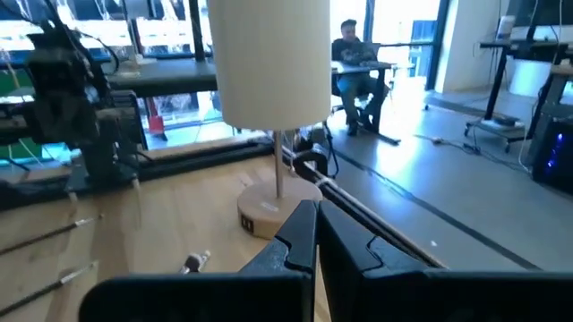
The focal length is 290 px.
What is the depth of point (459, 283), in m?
0.03
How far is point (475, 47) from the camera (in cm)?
437.7
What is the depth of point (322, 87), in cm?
36.8
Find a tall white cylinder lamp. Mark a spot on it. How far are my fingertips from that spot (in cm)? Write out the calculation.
Where the fingertips would meet: pixel (319, 210), depth ≈ 10.9 cm
Tall white cylinder lamp: pixel (269, 32), depth ≈ 31.4 cm
Ahead = object depth − fingertip depth = 31.4 − 10.9 = 20.5 cm
Right of the fingertips ≈ -3.4 cm
Down from the fingertips ≈ -15.9 cm
Straight-line distance = √(ahead² + right² + down²) = √(20.5² + (-3.4)² + (-15.9)²) = 26.2 cm
